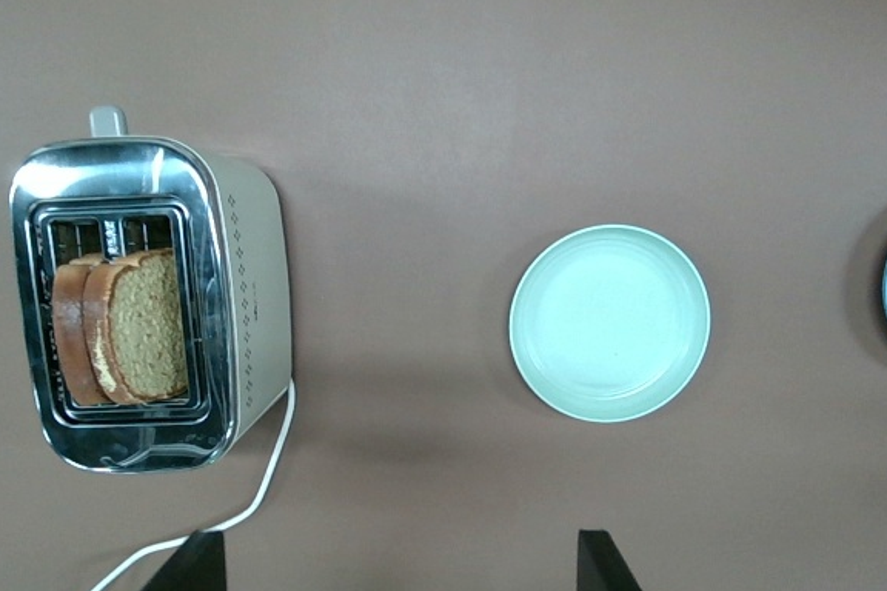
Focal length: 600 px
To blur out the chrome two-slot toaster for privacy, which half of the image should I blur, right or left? Left
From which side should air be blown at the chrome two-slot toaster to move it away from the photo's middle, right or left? Right
